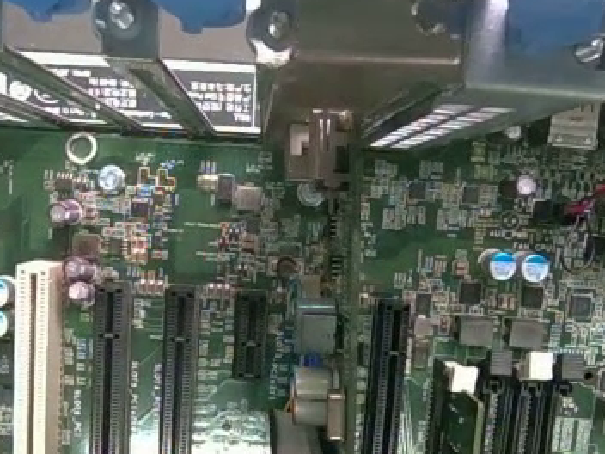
Question: Compute the depth of point (399,447) in camera coordinates. Give it in m. Leave out the unit.
Answer: 0.202

Question: Can you measure point (301,71) to point (141,198) (m)? Leave out the unit.
Answer: 0.109

Question: How far is point (301,71) from where the picture was taken (m)? Leave out the unit.
Answer: 0.099

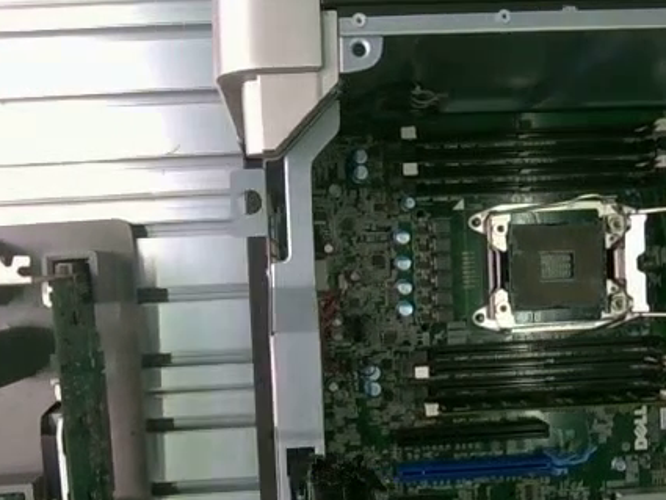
Question: Compute the depth of point (39,82) in camera coordinates. Give it in m. Leave out the unit.
Answer: 0.373

Question: Can you measure point (564,36) to point (39,82) (m)? Leave out the unit.
Answer: 0.298

Question: How far is point (50,334) from where the picture was taken (m)? Leave out the unit.
Answer: 0.362

